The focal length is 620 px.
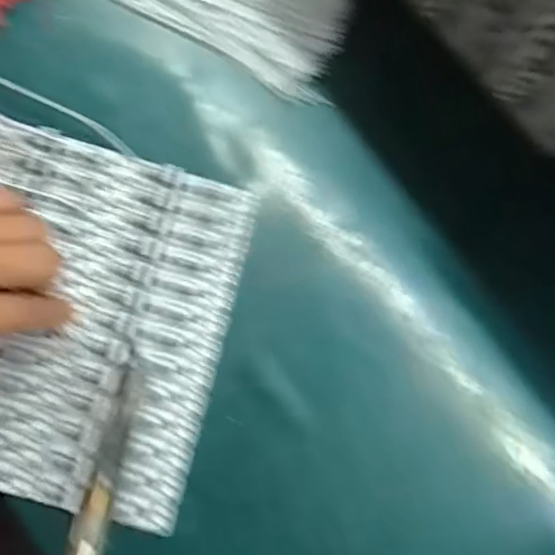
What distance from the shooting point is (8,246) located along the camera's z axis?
0.936 ft

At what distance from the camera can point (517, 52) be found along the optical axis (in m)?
0.362

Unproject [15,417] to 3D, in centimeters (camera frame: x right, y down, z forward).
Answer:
(-14.2, 7.4, 33.4)

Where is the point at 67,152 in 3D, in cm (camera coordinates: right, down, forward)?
(-12.7, -7.5, 35.5)

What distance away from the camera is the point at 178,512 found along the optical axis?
343mm

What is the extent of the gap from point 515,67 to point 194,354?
0.845 feet

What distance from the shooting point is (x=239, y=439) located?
13.97 inches

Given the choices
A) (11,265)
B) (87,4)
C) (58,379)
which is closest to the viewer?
(11,265)

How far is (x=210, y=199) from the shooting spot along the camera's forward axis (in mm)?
371

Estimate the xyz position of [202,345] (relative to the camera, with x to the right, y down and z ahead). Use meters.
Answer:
(-0.045, 0.038, 0.360)

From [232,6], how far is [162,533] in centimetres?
31.9

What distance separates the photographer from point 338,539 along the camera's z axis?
359 millimetres

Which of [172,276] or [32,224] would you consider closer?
[32,224]

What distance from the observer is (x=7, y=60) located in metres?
0.354

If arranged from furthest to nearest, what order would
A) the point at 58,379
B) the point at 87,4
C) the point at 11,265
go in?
the point at 87,4 → the point at 58,379 → the point at 11,265

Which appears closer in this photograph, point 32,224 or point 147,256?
point 32,224

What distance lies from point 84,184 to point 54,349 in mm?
97

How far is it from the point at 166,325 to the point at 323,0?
0.232 m

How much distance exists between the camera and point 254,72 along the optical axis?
15.37 inches

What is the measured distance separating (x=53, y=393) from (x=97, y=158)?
0.137 metres

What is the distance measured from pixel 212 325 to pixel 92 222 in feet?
0.304

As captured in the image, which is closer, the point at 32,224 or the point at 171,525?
the point at 32,224

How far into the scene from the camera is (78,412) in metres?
0.337
